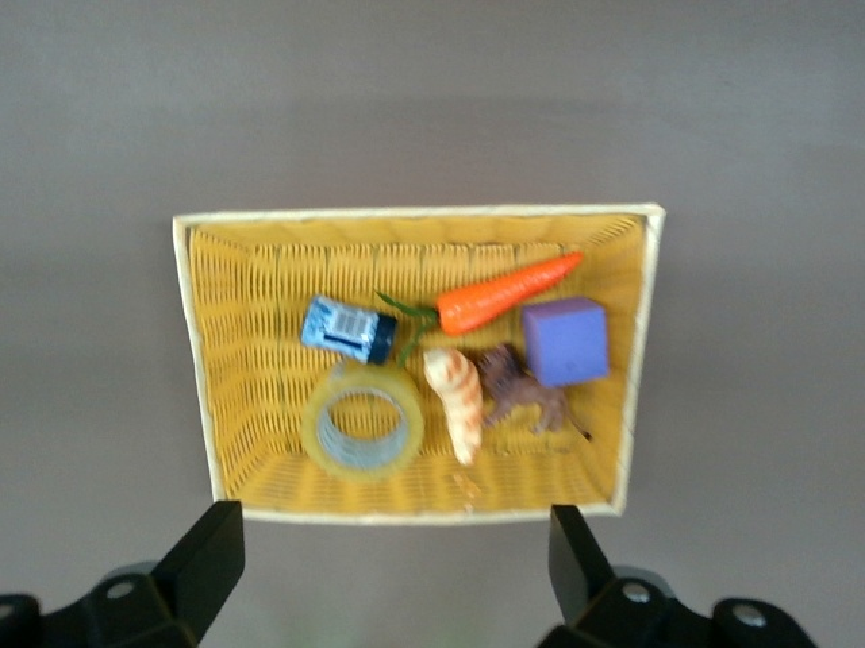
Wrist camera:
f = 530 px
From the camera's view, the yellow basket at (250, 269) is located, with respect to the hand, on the left.
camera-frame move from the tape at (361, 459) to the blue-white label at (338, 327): 1.3 centimetres to the left, 12.6 centimetres up and 4.7 centimetres back
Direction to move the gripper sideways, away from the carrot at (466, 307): left.
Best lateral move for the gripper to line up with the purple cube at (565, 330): right.
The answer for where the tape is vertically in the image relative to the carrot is down.
